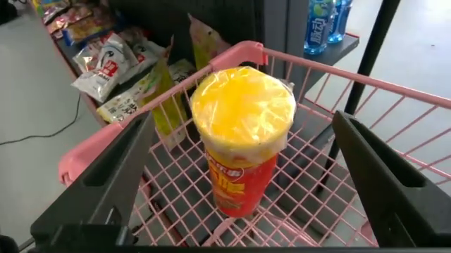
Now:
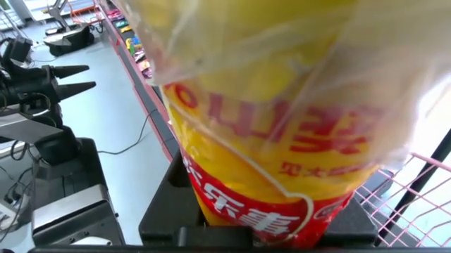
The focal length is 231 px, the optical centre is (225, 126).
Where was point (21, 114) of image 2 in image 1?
out of view
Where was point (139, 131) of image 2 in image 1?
[75, 109]
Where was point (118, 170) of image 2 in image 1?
[53, 153]
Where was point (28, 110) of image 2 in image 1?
out of view
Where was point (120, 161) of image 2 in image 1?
[54, 143]
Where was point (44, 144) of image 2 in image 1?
out of view
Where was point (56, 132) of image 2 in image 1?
out of view
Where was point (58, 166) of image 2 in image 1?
out of view
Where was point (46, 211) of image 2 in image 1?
out of view
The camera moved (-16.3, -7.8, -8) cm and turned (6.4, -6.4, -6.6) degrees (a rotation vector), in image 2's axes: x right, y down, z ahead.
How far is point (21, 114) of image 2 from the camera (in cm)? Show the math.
Same point in image 1: out of view, so can't triangulate
Depth: about 47.6 cm
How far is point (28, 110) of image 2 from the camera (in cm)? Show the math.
Same point in image 1: out of view, so can't triangulate
Depth: about 48.7 cm
